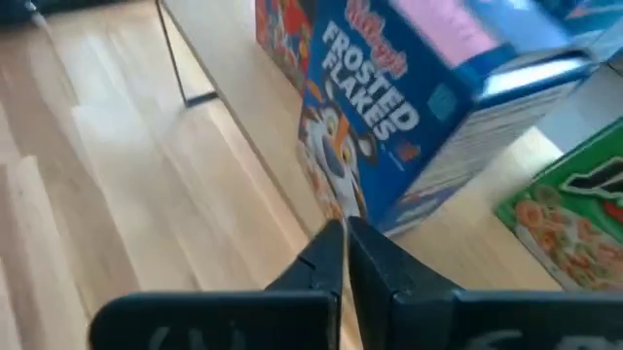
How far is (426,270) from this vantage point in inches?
2.65

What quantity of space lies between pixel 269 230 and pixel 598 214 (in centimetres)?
25.5

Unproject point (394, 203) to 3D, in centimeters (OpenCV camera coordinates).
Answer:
(2.9, 1.1, 11.7)

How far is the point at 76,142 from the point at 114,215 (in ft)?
0.336

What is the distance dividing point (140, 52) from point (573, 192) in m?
0.480

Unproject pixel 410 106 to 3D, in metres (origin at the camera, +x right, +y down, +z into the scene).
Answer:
(0.027, -0.020, 0.091)

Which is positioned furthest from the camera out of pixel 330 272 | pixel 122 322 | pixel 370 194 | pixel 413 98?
pixel 370 194

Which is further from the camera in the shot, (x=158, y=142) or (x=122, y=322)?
(x=158, y=142)

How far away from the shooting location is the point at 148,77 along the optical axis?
0.401 m

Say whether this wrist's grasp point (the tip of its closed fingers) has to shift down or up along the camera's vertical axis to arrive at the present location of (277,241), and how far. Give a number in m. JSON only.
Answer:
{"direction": "down", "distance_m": 0.049}

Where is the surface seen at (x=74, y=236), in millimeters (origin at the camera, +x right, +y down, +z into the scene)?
(-225, 58, 291)

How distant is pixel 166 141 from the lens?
35.8 centimetres

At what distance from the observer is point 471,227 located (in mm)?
192

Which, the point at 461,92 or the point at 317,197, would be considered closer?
the point at 461,92

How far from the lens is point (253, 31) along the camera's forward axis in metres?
0.251

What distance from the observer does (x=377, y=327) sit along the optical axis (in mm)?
70

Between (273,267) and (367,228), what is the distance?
0.762ft

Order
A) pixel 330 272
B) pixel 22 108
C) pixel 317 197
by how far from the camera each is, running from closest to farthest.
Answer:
pixel 330 272
pixel 317 197
pixel 22 108

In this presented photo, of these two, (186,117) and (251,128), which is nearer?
(251,128)

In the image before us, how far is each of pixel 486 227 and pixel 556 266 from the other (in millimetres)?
40

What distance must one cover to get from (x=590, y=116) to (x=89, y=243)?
2311mm

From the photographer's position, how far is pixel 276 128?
8.13 inches

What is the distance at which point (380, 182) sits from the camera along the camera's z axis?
0.118 m

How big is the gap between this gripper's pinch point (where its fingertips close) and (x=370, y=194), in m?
0.023

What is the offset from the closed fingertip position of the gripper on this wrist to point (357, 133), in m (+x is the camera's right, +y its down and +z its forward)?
(0.005, -0.034, 0.011)

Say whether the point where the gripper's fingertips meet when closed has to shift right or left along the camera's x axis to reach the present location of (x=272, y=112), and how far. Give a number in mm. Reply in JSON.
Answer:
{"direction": "left", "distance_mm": 41}

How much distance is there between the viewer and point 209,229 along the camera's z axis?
314mm
